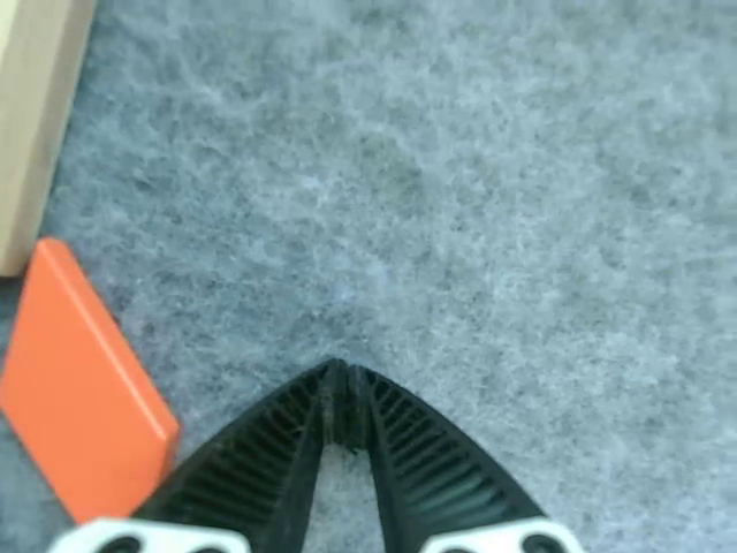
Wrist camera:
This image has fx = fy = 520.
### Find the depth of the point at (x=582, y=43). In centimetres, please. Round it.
about 13 centimetres

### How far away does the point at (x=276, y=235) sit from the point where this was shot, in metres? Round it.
about 0.14 metres

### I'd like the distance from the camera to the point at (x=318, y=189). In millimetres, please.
about 135 millimetres

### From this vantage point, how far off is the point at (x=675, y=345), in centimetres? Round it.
about 14 centimetres

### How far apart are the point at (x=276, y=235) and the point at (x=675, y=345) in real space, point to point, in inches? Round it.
about 4 inches

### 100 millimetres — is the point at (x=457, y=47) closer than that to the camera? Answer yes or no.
no

